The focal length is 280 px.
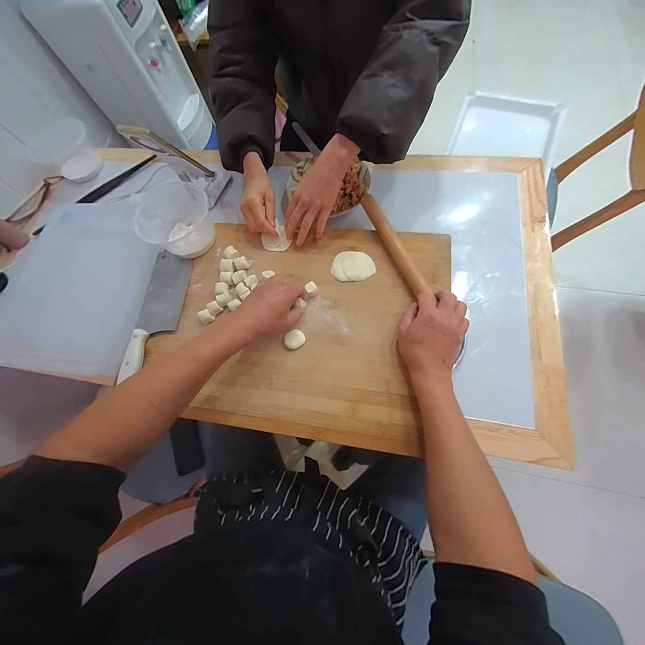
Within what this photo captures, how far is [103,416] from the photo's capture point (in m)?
0.29

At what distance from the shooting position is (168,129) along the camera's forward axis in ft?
3.52

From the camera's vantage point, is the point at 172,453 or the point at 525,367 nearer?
the point at 525,367

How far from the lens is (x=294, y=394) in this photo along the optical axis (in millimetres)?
450

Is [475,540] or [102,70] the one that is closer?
[475,540]

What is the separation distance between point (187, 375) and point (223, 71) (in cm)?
62.0

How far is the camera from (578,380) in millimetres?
1128

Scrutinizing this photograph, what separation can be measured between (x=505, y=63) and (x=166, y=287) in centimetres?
251.4

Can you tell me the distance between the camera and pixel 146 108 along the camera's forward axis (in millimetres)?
1016

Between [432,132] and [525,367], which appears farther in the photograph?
[432,132]

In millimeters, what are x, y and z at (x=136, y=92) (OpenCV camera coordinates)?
(-650, -803, 972)

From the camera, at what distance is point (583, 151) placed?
2.858 feet

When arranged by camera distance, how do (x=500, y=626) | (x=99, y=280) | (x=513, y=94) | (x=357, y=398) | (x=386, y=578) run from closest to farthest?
(x=500, y=626) < (x=357, y=398) < (x=386, y=578) < (x=99, y=280) < (x=513, y=94)

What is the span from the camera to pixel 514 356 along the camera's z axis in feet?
1.52

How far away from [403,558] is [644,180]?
962 millimetres

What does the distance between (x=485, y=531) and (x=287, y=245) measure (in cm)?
50.6

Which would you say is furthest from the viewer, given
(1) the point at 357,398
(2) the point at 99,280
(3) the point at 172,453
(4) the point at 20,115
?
(4) the point at 20,115

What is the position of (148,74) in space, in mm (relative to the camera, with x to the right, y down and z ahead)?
(-584, -834, 934)

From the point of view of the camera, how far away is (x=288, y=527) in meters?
0.43

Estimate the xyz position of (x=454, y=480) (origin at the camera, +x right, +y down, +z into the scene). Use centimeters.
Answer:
(14.8, 17.7, 31.1)

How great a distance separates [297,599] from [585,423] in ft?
4.37

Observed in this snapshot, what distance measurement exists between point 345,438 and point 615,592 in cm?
146.2

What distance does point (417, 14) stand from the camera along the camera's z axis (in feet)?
1.33
